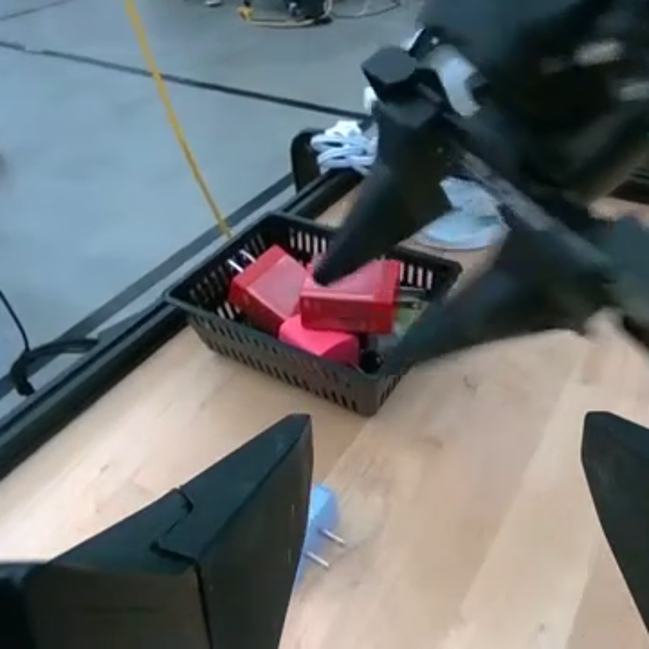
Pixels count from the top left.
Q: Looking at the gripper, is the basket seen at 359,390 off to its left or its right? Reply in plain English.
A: Confirmed: left.
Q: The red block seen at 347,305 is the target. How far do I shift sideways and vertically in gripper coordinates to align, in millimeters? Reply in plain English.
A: Move 36 millimeters to the left and 46 millimeters down.
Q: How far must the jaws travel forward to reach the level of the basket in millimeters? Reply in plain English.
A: Approximately 200 millimeters.
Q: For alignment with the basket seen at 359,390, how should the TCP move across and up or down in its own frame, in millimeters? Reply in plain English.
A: To line the gripper up with the basket seen at 359,390 in its own frame, it should move 28 millimeters to the left and 87 millimeters down.
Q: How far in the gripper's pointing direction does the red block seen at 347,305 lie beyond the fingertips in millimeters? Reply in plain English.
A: 224 millimeters along the approach axis.
